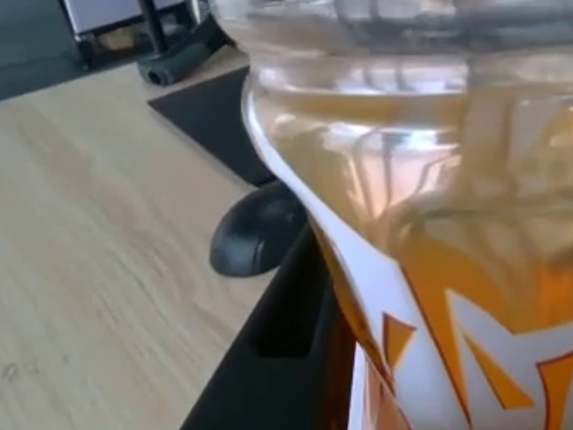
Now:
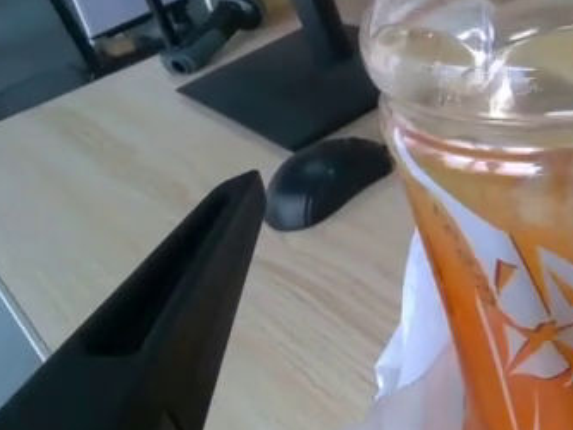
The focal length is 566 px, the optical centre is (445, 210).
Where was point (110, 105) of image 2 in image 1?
[78, 110]
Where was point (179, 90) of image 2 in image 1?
[151, 103]
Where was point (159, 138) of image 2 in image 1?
[119, 153]
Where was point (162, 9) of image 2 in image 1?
[155, 12]
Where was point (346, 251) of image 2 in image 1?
hidden
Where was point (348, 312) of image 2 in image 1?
hidden
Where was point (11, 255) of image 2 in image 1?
out of view
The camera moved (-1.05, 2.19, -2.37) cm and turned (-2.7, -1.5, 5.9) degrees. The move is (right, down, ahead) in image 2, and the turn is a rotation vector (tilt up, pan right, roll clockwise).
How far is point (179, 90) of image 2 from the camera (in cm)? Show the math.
In image 1: (151, 103)
Lens distortion: small
Without the rotation = (151, 103) rotated by (2.7, 1.5, -5.9) degrees = (156, 107)
Parallax in x = 156 - 179 = -23 px
Pixels from centre = 156 - 445 = -289 px
Depth = (focal length * move right - pixels from centre * move ahead) / parallax = (566 * (-1.05) - (-289) * (-2.37)) / (-23) = (-594.3 - 684.93) / (-23) = -1279.23 / (-23) = 55.6 cm
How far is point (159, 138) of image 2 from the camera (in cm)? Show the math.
In image 1: (119, 153)
Lens distortion: small
Without the rotation = (119, 153) rotated by (2.7, 1.5, -5.9) degrees = (132, 160)
Parallax in x = 132 - 159 = -27 px
Pixels from centre = 132 - 445 = -313 px
Depth = (focal length * move right - pixels from centre * move ahead) / parallax = (566 * (-1.05) - (-313) * (-2.37)) / (-27) = (-594.3 - 741.81) / (-27) = -1336.11 / (-27) = 49.5 cm
